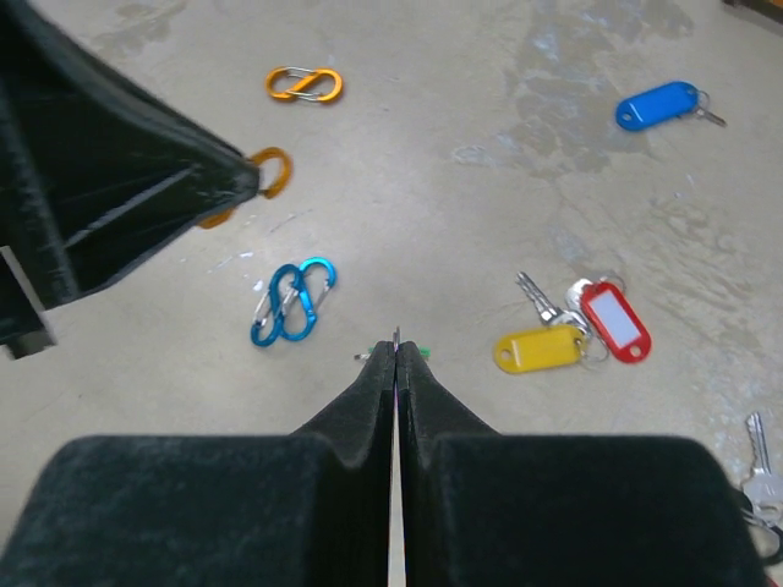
The longest visible dimension of the yellow-tagged key at 551,347 is 5 centimeters.
From the viewpoint of this photo, the orange clip at 308,78 is 31 centimeters away.
Side to side, the width of the yellow-tagged key at 551,347 is about 2 centimeters.
The straight-line distance between the orange clip at 308,78 and the yellow-tagged key at 551,347 is 23 centimeters.
